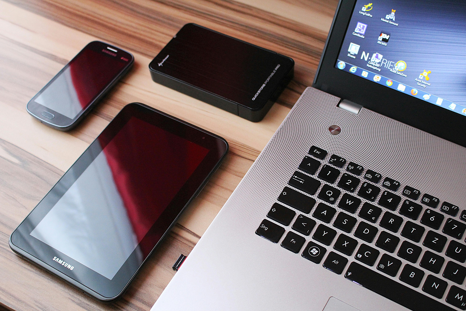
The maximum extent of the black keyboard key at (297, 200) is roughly 3 cm.
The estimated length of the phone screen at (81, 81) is 8 cm.
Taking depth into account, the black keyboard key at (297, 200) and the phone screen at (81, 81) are 24 cm apart.
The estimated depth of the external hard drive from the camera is 51 cm.
